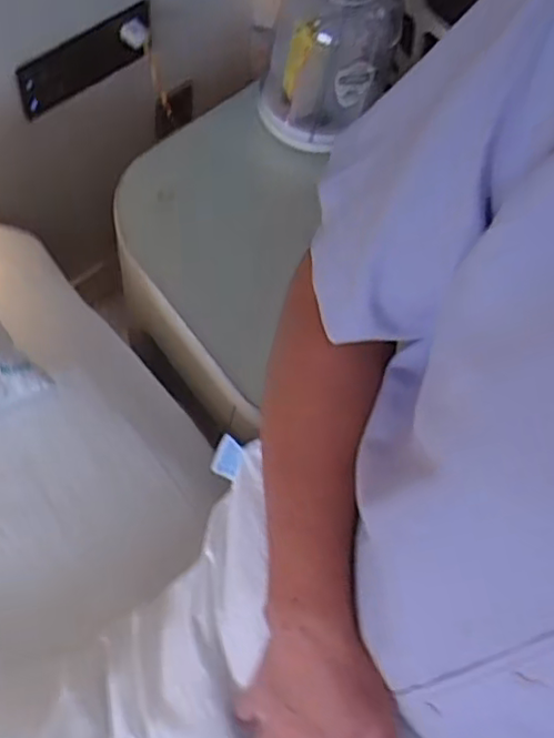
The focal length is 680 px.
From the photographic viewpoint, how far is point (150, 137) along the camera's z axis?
1.433 metres

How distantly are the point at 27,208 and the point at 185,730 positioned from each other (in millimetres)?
1137

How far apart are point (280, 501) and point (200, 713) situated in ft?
0.703

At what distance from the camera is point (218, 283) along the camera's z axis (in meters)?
1.101

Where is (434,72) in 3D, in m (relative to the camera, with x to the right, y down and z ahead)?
(0.072, -0.139, 0.374)

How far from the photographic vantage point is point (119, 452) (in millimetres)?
932

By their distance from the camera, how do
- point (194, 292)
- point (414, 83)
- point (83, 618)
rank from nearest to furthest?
1. point (414, 83)
2. point (83, 618)
3. point (194, 292)

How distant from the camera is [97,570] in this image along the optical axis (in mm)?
889

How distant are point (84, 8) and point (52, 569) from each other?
942mm

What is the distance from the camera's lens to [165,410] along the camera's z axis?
1005 mm

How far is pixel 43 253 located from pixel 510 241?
3.330 feet

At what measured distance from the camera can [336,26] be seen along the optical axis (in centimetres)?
106.8

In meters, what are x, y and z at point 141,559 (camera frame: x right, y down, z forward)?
(-0.192, 0.271, 0.908)

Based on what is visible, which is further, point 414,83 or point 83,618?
point 83,618

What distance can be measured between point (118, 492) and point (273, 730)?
510 millimetres

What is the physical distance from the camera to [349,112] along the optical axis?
114.9 centimetres

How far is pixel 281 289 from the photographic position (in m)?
1.141

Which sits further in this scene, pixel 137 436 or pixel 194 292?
pixel 194 292

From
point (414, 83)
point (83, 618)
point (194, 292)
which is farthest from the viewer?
point (194, 292)

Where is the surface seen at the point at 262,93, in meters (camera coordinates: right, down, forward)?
(-0.036, -0.440, 1.218)

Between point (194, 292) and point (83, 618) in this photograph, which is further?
point (194, 292)

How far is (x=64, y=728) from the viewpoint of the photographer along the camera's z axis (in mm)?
581

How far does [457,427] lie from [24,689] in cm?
61.3
